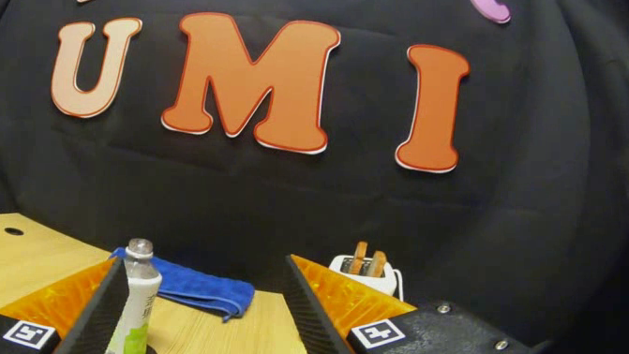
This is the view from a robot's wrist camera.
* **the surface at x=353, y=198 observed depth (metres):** 0.532
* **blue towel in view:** Yes.
